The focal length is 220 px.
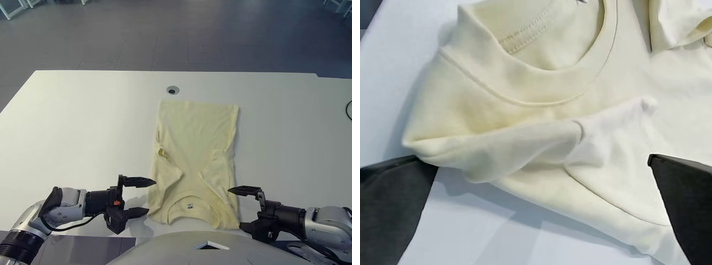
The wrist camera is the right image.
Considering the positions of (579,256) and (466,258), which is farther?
(579,256)

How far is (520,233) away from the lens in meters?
0.123

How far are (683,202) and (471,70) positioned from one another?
0.316 ft

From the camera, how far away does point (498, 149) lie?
0.081 metres

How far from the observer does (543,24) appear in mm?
121

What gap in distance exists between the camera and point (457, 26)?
0.328ft

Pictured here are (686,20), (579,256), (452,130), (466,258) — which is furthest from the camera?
(686,20)

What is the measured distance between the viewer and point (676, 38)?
0.191 metres

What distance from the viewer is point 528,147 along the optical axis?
8.4cm

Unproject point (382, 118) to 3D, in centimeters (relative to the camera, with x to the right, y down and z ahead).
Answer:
(-6.2, -0.5, 9.2)

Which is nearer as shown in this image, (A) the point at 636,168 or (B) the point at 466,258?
(B) the point at 466,258

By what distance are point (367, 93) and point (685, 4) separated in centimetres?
27.0

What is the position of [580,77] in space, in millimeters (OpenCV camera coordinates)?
(28, -34, 135)

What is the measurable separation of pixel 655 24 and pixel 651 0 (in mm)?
20

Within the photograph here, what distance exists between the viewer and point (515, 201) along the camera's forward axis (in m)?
0.121

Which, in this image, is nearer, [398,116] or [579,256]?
[398,116]

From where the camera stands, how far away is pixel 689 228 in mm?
67

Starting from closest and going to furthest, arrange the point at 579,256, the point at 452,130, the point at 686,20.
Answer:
the point at 452,130 < the point at 579,256 < the point at 686,20

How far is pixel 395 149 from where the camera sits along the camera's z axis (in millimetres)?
92

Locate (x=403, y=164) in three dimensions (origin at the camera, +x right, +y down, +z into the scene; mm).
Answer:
(-42, 11, 71)

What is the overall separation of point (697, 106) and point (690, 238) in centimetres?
21.0

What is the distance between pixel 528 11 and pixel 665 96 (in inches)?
5.80
